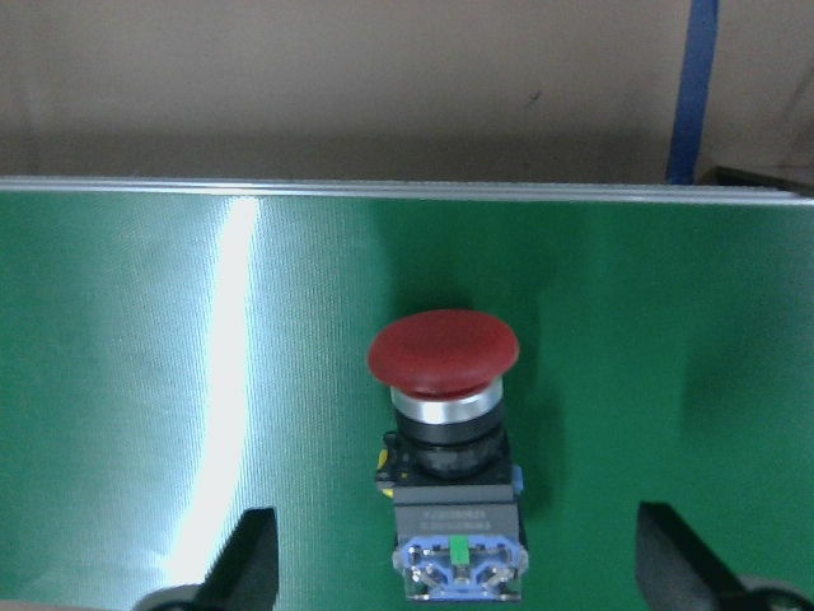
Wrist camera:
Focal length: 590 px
What's the horizontal offset of the red button from the tool tip in this view? (Unit: m)
Answer: Left by 0.004m
vertical gripper-frame offset to the red button?
Options: down by 0.047m | up by 0.047m
Answer: up by 0.047m
